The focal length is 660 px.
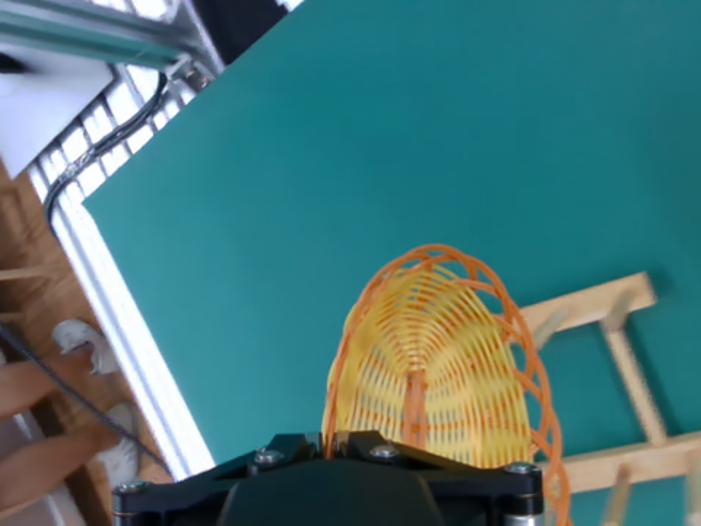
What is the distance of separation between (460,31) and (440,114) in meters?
0.059

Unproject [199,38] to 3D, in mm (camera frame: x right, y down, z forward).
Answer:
(-133, -197, 583)

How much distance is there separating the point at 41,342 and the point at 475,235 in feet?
6.465

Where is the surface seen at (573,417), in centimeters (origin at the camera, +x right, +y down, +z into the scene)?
(15.9, 11.0, 47.6)

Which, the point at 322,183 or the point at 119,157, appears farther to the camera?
the point at 119,157

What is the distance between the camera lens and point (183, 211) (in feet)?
2.033

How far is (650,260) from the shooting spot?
44.1 centimetres

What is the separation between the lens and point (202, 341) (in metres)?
0.630

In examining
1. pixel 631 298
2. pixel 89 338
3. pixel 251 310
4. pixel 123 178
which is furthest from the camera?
pixel 89 338

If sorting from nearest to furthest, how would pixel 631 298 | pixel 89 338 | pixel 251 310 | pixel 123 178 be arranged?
pixel 631 298
pixel 251 310
pixel 123 178
pixel 89 338

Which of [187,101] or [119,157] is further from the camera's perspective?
[119,157]

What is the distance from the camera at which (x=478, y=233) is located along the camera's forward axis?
49.1 cm

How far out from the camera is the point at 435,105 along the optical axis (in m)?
0.495

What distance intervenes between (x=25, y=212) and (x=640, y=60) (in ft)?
6.725

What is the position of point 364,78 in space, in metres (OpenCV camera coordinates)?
(0.011, -0.144, 0.519)

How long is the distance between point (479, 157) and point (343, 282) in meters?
0.152

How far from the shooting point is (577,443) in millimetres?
476

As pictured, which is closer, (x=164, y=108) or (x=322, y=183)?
(x=322, y=183)

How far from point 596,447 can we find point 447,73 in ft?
0.946

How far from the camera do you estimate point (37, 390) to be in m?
1.747

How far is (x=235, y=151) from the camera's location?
583 mm

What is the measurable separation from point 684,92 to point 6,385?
1.714 meters

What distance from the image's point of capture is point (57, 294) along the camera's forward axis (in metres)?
2.049
